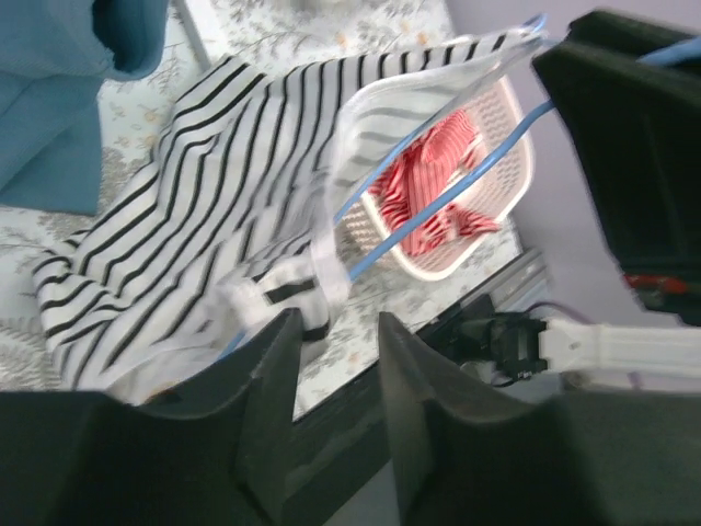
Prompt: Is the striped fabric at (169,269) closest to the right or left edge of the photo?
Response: left

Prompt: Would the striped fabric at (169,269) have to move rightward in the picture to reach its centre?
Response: yes

